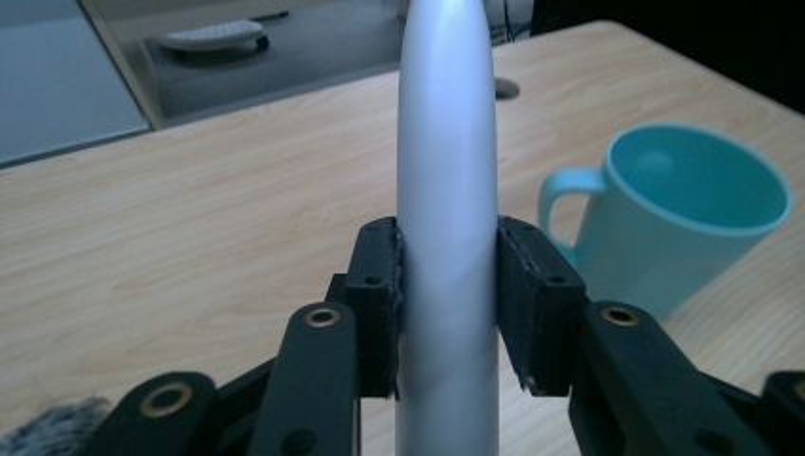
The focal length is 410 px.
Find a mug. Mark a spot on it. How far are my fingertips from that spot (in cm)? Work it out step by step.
Where the fingertips would meet: at (437, 255), depth ≈ 11.4 cm
Mug: at (688, 200), depth ≈ 25.6 cm
Forward = object depth - fingertip depth = 25.6 - 11.4 = 14.2 cm
Right of the fingertips ≈ 16.9 cm
Down from the fingertips ≈ -2.5 cm
Straight-line distance = sqrt(forward^2 + right^2 + down^2) = sqrt(14.2^2 + 16.9^2 + (-2.5)^2) = 22.2 cm
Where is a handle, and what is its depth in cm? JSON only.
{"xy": [574, 179], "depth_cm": 22.6}
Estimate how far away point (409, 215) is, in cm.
9.2
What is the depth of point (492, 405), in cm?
9.3
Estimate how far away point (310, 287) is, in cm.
28.4
